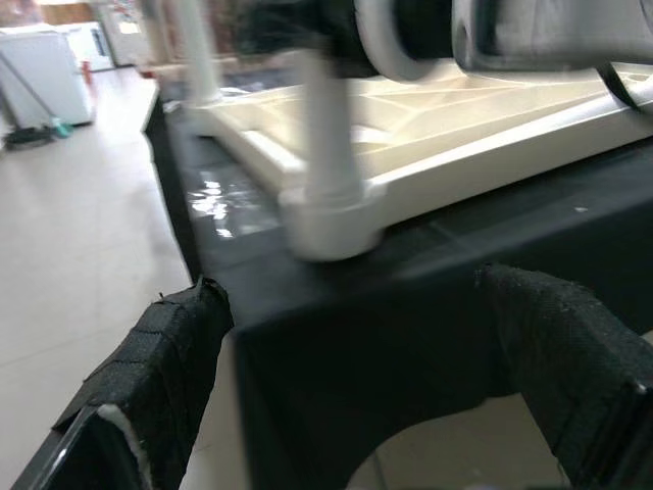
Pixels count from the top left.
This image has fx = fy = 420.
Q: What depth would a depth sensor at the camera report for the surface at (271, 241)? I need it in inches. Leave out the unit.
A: 10.1
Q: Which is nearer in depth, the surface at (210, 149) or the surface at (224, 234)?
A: surface at (224, 234)
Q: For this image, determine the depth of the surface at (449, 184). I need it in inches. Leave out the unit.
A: 10.6
